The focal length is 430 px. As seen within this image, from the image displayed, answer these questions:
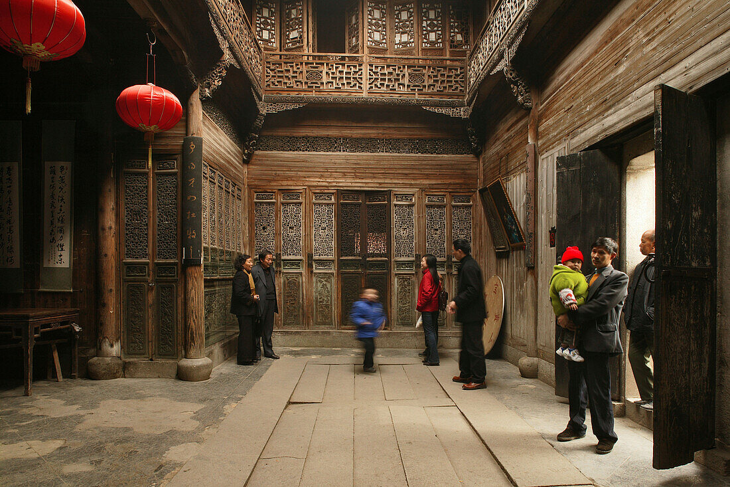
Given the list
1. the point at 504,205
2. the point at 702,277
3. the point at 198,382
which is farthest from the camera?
the point at 504,205

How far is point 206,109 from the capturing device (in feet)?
20.0

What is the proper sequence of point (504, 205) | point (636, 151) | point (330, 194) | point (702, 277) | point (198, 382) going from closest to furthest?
point (702, 277) < point (636, 151) < point (198, 382) < point (504, 205) < point (330, 194)

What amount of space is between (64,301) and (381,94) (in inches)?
231

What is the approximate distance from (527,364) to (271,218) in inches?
198

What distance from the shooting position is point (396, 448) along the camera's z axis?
11.0 feet

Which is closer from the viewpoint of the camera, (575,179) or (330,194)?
(575,179)

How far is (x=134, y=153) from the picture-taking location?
5605 mm

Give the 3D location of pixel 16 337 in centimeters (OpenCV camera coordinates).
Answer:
(-390, 105, 478)

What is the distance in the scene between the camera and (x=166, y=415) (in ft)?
13.5

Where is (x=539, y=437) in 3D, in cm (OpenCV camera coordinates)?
(143, 158, 349)

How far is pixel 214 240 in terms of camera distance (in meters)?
6.34

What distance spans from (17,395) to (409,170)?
21.6ft

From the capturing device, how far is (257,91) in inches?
289

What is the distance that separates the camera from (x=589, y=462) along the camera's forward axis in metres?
3.03

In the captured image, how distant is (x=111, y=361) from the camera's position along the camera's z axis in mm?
5363

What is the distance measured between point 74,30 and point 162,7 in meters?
1.85

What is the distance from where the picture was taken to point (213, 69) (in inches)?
226

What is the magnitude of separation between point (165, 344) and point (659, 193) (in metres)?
5.51

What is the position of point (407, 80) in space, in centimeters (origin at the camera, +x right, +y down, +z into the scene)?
(77, -297, 779)

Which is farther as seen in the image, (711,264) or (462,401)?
(462,401)

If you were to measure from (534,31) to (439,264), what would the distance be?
4.20m

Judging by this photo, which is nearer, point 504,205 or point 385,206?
point 504,205
